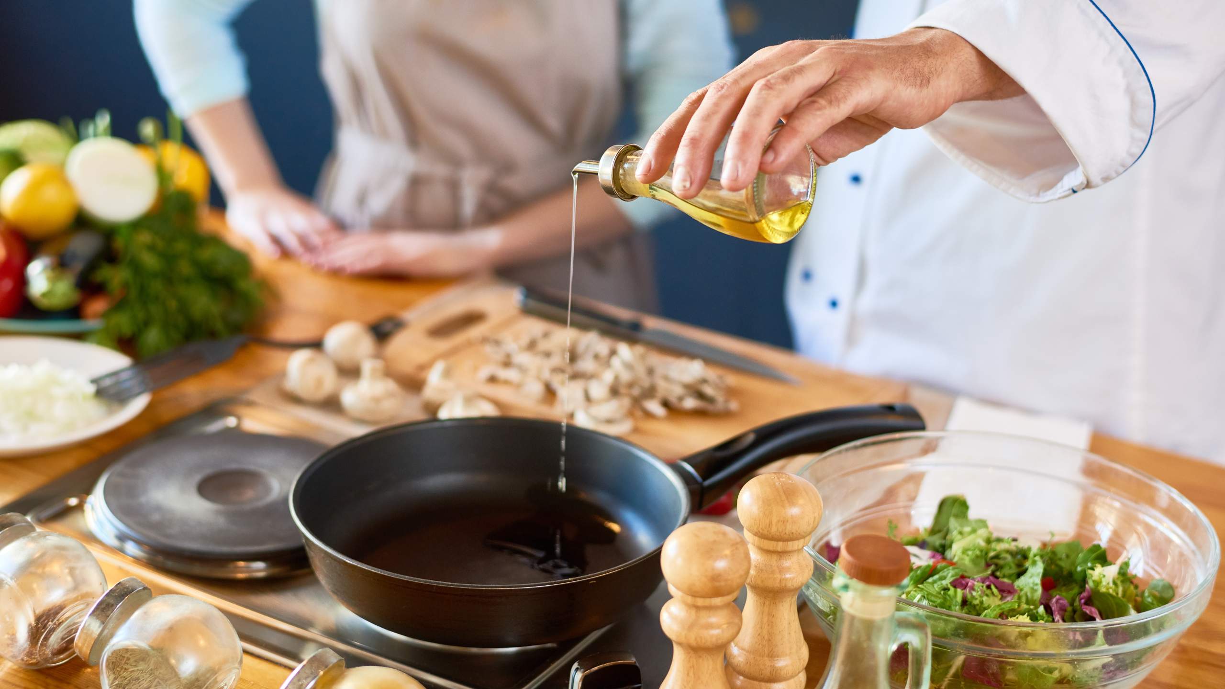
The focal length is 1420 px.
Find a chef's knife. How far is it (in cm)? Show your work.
Location: (639, 334)
Edges: (518, 297), (797, 380)
Size in the image = √((797 - 518)² + (380 - 297)²) = 291 px
Real size ≈ 25.7 cm
Depth = focal length · real size / size in the image = 1420 · 25.7 / 291 = 125.4 cm
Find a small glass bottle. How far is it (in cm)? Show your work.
Location: (718, 204)
Edges: (576, 172), (811, 208)
Size in the image = √((811 - 576)² + (208 - 172)²) = 238 px
Real size ≈ 13.4 cm
Depth = focal length · real size / size in the image = 1420 · 13.4 / 238 = 79.9 cm
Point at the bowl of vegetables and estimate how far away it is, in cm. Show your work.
Location: (1020, 557)
Edges: (800, 472), (1204, 605)
Size in the image = √((1204 - 800)² + (605 - 472)²) = 425 px
Real size ≈ 25.9 cm
Depth = focal length · real size / size in the image = 1420 · 25.9 / 425 = 86.5 cm
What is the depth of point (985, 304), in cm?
134.3
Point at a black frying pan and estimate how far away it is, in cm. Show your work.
Location: (516, 527)
Edges: (310, 557), (922, 424)
Size in the image = √((922 - 310)² + (557 - 424)²) = 626 px
Real size ≈ 40.0 cm
Depth = focal length · real size / size in the image = 1420 · 40.0 / 626 = 90.7 cm
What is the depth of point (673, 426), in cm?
112.1
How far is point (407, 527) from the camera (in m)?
0.920
